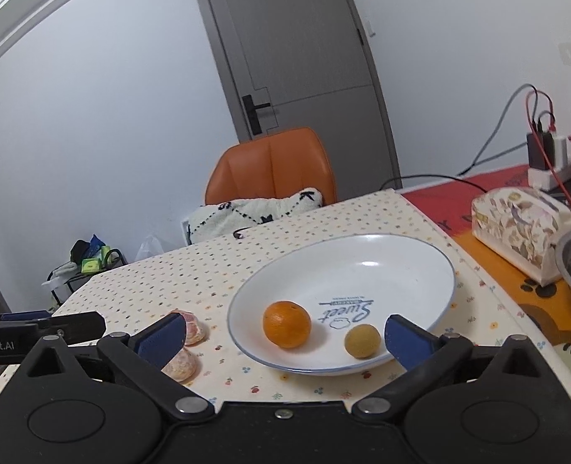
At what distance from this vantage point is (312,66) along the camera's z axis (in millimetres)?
1610

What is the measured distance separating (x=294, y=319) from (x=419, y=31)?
1285 millimetres

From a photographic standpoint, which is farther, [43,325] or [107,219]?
[107,219]

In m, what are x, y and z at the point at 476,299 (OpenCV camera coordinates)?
(0.173, 0.060, 0.239)

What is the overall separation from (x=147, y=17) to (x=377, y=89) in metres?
1.493

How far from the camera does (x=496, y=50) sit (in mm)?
626

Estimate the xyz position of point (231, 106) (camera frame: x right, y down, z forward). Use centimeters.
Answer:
(-30.6, -72.1, 166.8)

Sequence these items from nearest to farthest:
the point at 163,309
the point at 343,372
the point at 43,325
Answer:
the point at 43,325, the point at 343,372, the point at 163,309

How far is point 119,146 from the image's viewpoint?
5.605 feet

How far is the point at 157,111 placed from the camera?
165.8cm

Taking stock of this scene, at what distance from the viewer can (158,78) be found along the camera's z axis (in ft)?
5.230

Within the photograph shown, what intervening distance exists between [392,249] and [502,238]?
0.128m

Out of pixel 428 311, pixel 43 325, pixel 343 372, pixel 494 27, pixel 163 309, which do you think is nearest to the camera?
pixel 43 325

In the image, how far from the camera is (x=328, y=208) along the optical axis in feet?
2.012

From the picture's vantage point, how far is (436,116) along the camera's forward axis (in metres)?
1.152

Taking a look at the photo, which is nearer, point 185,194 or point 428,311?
point 428,311

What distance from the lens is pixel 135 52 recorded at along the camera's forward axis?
4.991ft

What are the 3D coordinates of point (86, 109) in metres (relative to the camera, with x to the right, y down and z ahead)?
(-1.290, -0.808, 1.605)

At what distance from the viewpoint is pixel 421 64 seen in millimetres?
1096

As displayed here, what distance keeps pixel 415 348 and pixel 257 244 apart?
450mm

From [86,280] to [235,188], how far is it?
1.465 meters

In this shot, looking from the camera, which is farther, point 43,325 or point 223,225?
point 223,225

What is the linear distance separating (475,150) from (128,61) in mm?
1906
